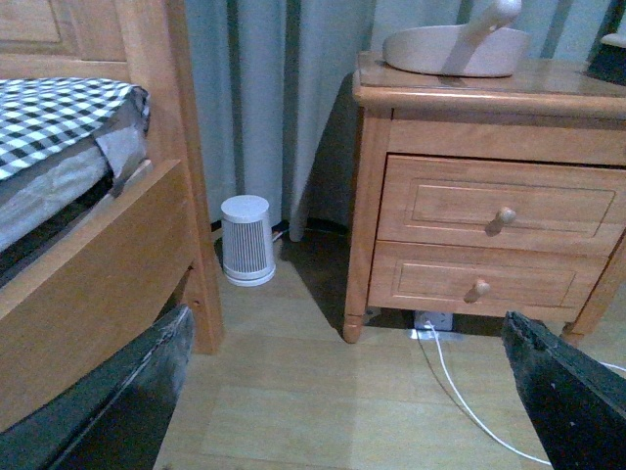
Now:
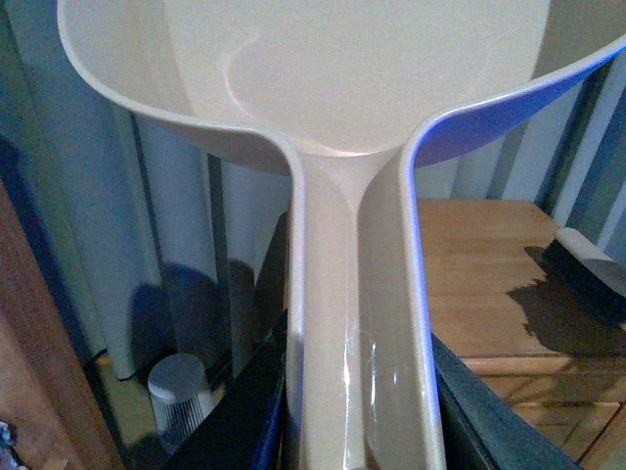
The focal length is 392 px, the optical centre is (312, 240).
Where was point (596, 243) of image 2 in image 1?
out of view
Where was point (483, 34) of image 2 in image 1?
out of view
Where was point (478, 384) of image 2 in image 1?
on the gripper
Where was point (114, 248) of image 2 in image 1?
hidden
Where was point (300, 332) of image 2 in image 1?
moved
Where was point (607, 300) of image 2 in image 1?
out of view
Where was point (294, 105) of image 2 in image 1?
out of view
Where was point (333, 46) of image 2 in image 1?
out of view
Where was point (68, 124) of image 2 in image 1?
hidden
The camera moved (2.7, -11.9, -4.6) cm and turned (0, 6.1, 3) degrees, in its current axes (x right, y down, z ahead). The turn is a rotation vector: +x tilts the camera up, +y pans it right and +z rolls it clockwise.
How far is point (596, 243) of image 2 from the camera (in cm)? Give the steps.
Match in image 1: out of view, so can't triangulate
Estimated depth ~ 75.8 cm
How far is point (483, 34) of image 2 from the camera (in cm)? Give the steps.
Match in image 1: out of view, so can't triangulate
Estimated depth ~ 16.8 cm
